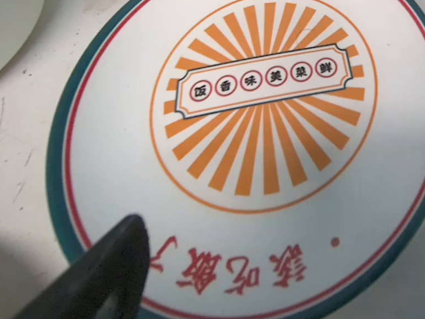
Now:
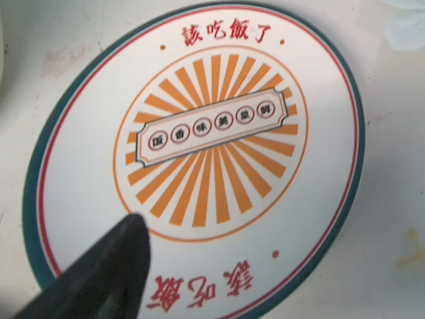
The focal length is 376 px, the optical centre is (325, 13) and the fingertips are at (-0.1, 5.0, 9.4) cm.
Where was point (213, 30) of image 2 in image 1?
out of view
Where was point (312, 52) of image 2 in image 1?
[383, 6]
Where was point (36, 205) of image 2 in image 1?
[63, 151]
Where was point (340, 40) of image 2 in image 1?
out of view
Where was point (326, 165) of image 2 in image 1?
[399, 139]
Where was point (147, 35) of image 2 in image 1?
out of view
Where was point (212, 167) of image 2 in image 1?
[261, 127]
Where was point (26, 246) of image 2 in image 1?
[48, 195]
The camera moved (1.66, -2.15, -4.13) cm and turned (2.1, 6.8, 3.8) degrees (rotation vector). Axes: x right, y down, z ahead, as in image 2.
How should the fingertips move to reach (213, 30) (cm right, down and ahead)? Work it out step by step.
In image 1: out of view, so can't triangulate
Estimated depth ≈ 26.4 cm
Right of the camera = (x − centre x) × depth / focal length = (213 − 325) × 26.4 / 376 = -7.9 cm
Down from the camera = (y − centre y) × depth / focal length = (30 − 13) × 26.4 / 376 = 1.2 cm
From the fingertips = (right, down, depth) − fingertips = (-7.9, 1.2, 26.4) − (-0.1, 5.0, 9.4) = (-7.8, -3.8, 17.0) cm
Would closing now pinch that exact spot? no
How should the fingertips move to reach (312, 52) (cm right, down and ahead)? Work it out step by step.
In image 1: (383, 6)
Lens distortion: small, but non-square pixels can throw off triangulation
Estimated depth ≈ 25.1 cm
Right of the camera ≈ -0.9 cm
Down from the camera ≈ 2.4 cm
From the fingertips = (right, down, depth) − fingertips = (-0.9, 2.4, 25.1) − (-0.1, 5.0, 9.4) = (-0.8, -2.6, 15.7) cm
Would closing now pinch that exact spot? no
